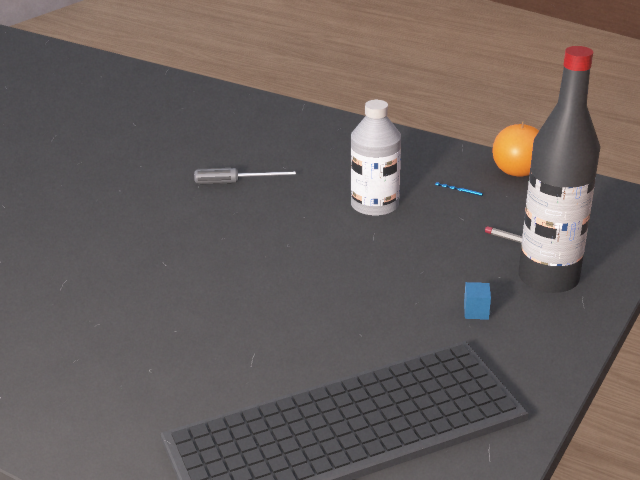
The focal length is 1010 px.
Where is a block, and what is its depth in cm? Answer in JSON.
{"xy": [477, 300], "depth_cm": 118.2}
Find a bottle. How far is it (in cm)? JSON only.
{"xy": [375, 162], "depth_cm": 134.6}
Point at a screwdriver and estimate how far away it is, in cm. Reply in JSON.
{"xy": [226, 175], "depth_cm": 145.8}
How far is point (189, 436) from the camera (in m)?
1.019
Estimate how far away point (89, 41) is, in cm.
375.3
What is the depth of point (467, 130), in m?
3.113
